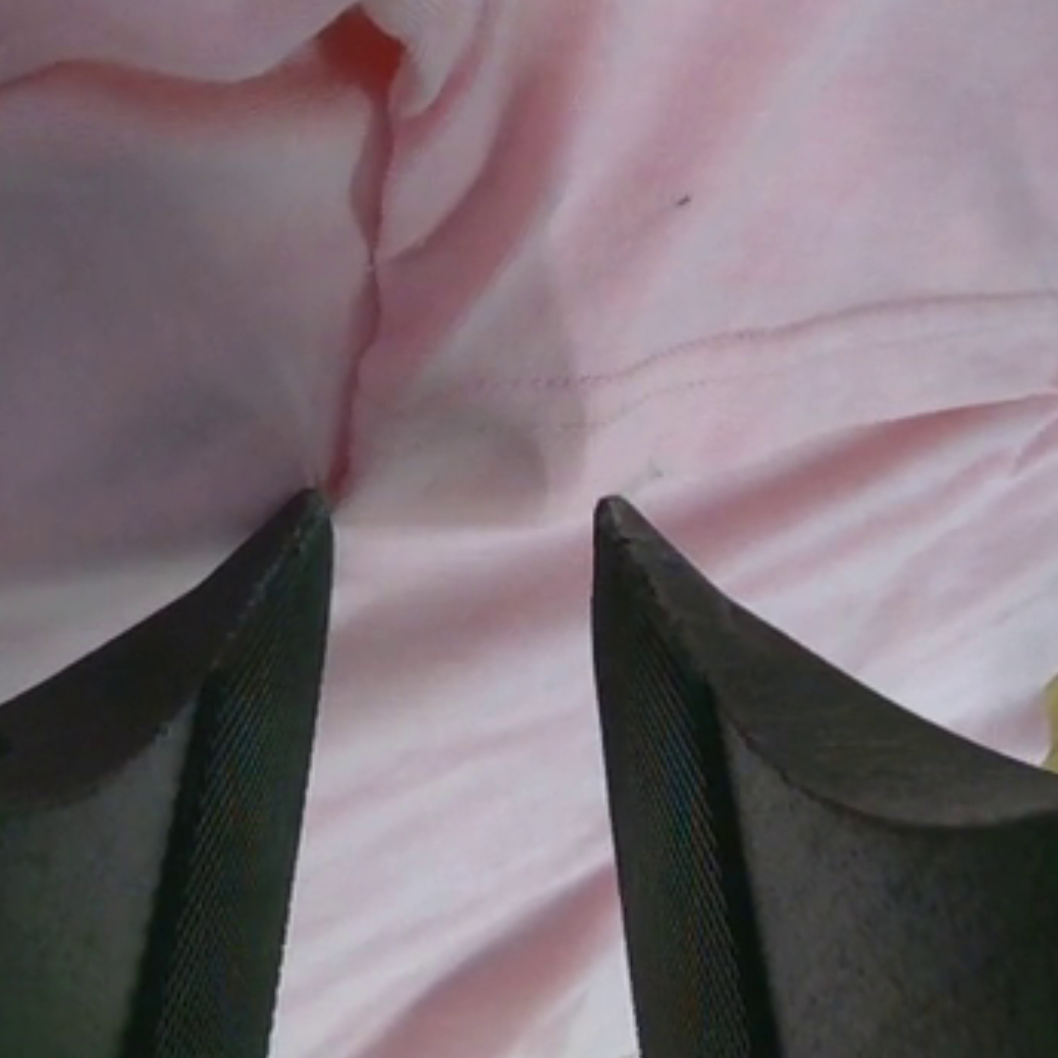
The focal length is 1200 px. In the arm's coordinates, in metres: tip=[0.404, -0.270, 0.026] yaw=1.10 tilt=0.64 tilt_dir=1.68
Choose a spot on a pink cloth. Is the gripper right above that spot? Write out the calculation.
Pink cloth: at (90, 84)
Going straight down, the gripper lands at: (411, 482)
Gap right in the picture ≈ -0.033 m
Gap up in the picture ≈ 0.058 m
Picture right, in the arm's axes = (cos(yaw), sin(yaw)) = (cos(1.10), sin(1.10)) = (0.454, 0.891)
Picture up, in the arm's axes = (-sin(yaw), cos(yaw)) = (-0.891, 0.454)
Move = gap right × picture right + gap up × picture up = -0.033 × (0.454, 0.891) + 0.058 × (-0.891, 0.454) = (-0.067, -0.003) m
New position = tip + move = (0.404, -0.270) + (-0.067, -0.003) = (0.337, -0.273) m
Distance to move = √((-0.067)² + (-0.003)²) = 0.067 m
Lined up (within 0.02 m)? 0.067 ≥ 0.02, so no
